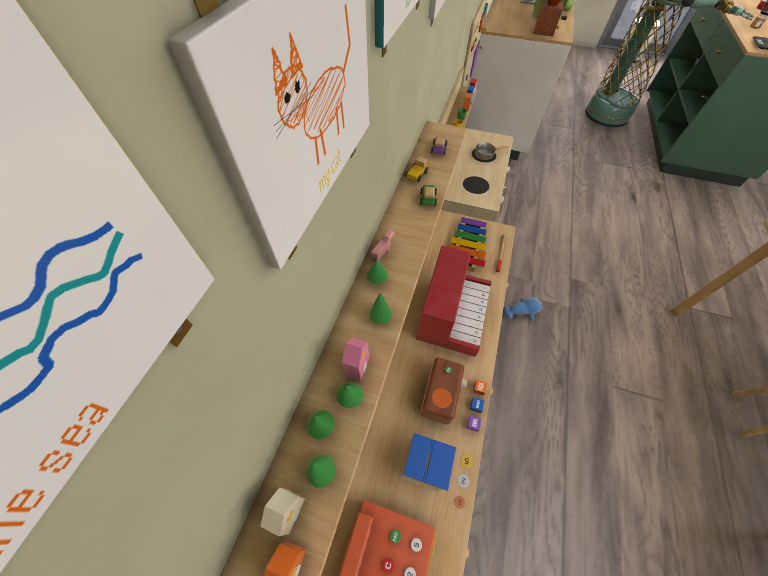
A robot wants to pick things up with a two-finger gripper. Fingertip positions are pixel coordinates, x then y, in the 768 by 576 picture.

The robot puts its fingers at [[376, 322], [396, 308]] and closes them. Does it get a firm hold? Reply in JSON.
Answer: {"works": false, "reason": "misses"}

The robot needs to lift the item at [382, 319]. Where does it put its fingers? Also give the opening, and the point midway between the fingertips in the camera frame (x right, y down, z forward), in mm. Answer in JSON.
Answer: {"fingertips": [[367, 304], [393, 302]], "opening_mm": 55, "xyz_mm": [-8, 33, 724]}

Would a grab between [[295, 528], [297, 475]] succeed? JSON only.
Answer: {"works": false, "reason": "slips"}

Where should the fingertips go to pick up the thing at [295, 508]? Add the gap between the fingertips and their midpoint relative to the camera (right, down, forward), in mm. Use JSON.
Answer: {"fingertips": [[262, 501], [298, 521]], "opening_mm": 65, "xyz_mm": [-162, 349, 532]}

